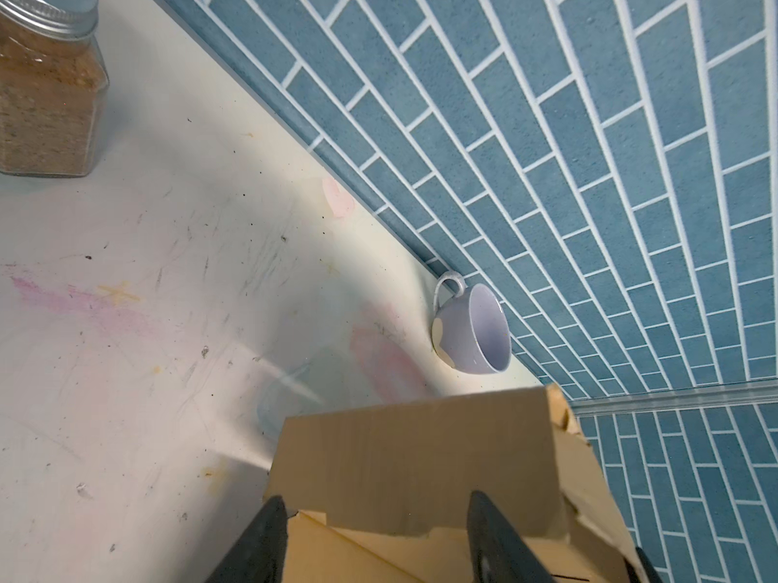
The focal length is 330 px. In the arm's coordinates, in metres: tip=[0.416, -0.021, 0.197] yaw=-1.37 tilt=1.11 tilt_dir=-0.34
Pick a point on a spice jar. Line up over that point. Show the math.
Spice jar: at (28, 65)
Spot straight below the gripper: (162, 490)
Gap right in the picture: about -0.115 m
Gap up in the picture: about 0.170 m
Picture right, in the arm's axes = (cos(yaw), sin(yaw)) = (cos(-1.37), sin(-1.37)) = (0.199, -0.980)
Picture up, in the arm's axes = (-sin(yaw), cos(yaw)) = (0.980, 0.199)
Move = gap right * picture right + gap up * picture up = -0.115 * (0.199, -0.980) + 0.170 * (0.980, 0.199) = (0.144, 0.147) m
Goal = tip + move = (0.416, -0.021) + (0.144, 0.147) = (0.560, 0.126) m
Length of the move = sqrt(0.144^2 + 0.147^2) = 0.206 m
Lined up before the move (within 0.02 m)? 0.206 >= 0.02, so no
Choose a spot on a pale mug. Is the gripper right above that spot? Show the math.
Pale mug: at (469, 322)
Spot straight below the gripper: (162, 490)
Gap right in the picture: about 0.286 m
Gap up in the picture: about 0.168 m
Picture right, in the arm's axes = (cos(yaw), sin(yaw)) = (cos(-1.37), sin(-1.37)) = (0.199, -0.980)
Picture up, in the arm's axes = (-sin(yaw), cos(yaw)) = (0.980, 0.199)
Move = gap right * picture right + gap up * picture up = 0.286 * (0.199, -0.980) + 0.168 * (0.980, 0.199) = (0.222, -0.247) m
Goal = tip + move = (0.416, -0.021) + (0.222, -0.247) = (0.638, -0.268) m
Length of the move = sqrt(0.222^2 + (-0.247)^2) = 0.332 m
Lined up (within 0.02 m)? 0.332 >= 0.02, so no
